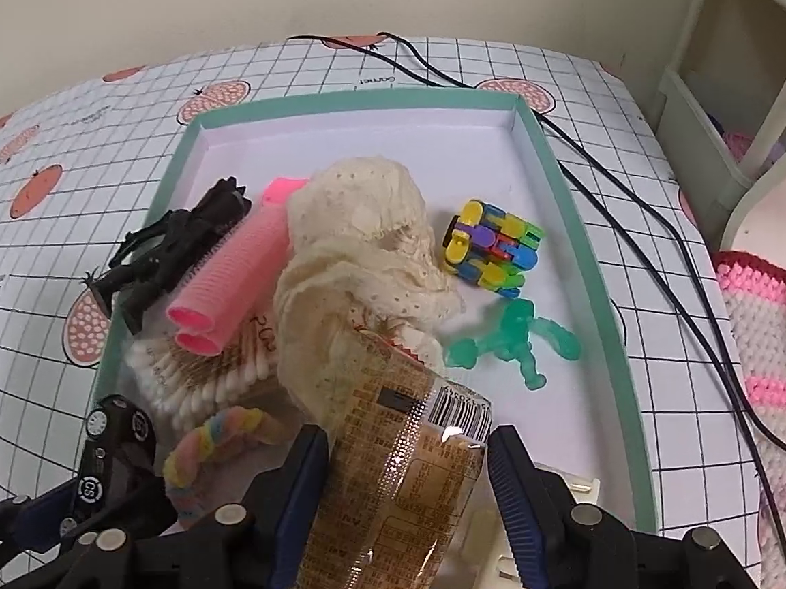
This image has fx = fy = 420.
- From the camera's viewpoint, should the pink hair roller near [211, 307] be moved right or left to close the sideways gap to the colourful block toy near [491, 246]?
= right
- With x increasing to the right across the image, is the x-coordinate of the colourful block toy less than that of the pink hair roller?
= no
